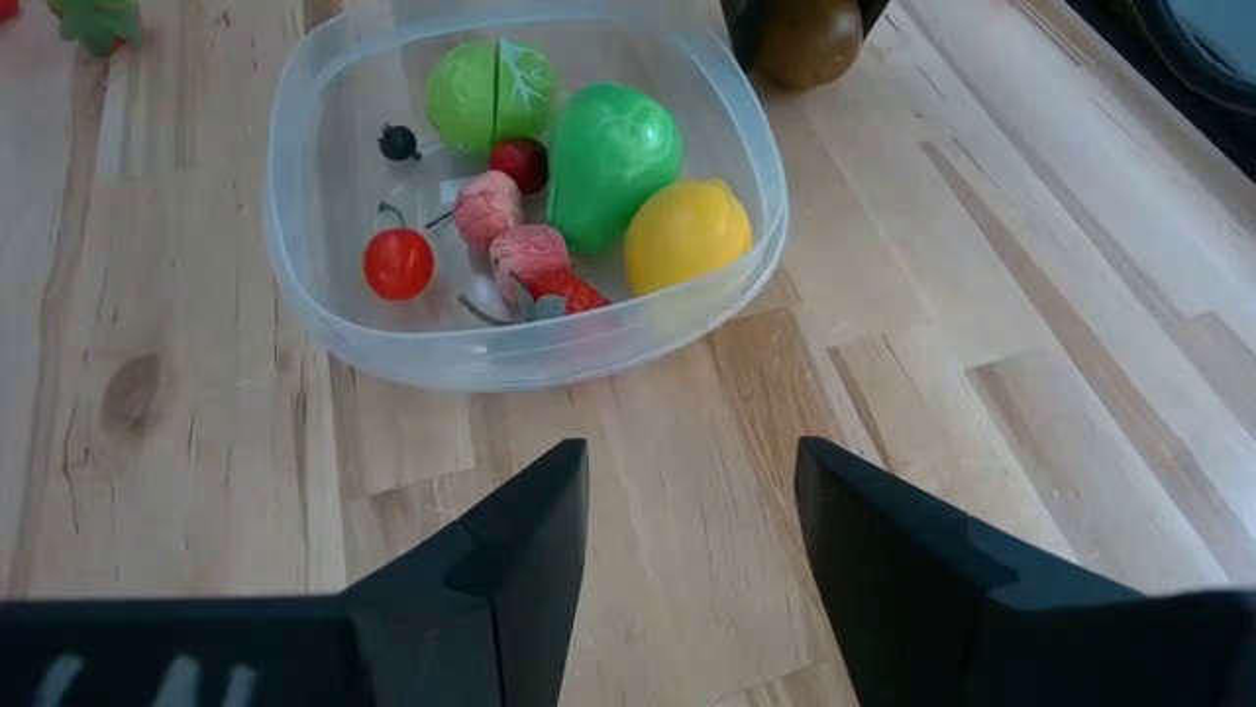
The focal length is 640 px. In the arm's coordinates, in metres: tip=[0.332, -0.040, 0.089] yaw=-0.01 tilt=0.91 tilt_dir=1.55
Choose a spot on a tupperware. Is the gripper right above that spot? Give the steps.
Tupperware: at (526, 197)
Where the gripper would land: (669, 591)
Offset right in the image ~ -0.055 m
Offset up in the image ~ 0.145 m
Image right, in the arm's axes = (cos(yaw), sin(yaw)) = (cos(-0.01), sin(-0.01)) = (1.000, -0.010)
Image up, in the arm's axes = (-sin(yaw), cos(yaw)) = (0.010, 1.000)
Move = offset right * image right + offset up * image up = -0.055 * (1.000, -0.010) + 0.145 * (0.010, 1.000) = (-0.054, 0.146) m
Goal = tip + move = (0.332, -0.040) + (-0.054, 0.146) = (0.278, 0.106) m
Distance to move = sqrt((-0.054)**2 + 0.146**2) = 0.156 m
Lined up (within 0.02 m)? 0.156 >= 0.02, so no
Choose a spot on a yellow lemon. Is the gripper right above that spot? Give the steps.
Yellow lemon: at (687, 234)
Where the gripper would land: (669, 591)
Offset right in the image ~ 0.005 m
Offset up in the image ~ 0.105 m
Image right, in the arm's axes = (cos(yaw), sin(yaw)) = (cos(-0.01), sin(-0.01)) = (1.000, -0.010)
Image up, in the arm's axes = (-sin(yaw), cos(yaw)) = (0.010, 1.000)
Move = offset right * image right + offset up * image up = 0.005 * (1.000, -0.010) + 0.105 * (0.010, 1.000) = (0.006, 0.105) m
Goal = tip + move = (0.332, -0.040) + (0.006, 0.105) = (0.338, 0.065) m
Distance to move = sqrt(0.006**2 + 0.105**2) = 0.105 m
Lined up (within 0.02 m)? 0.105 >= 0.02, so no
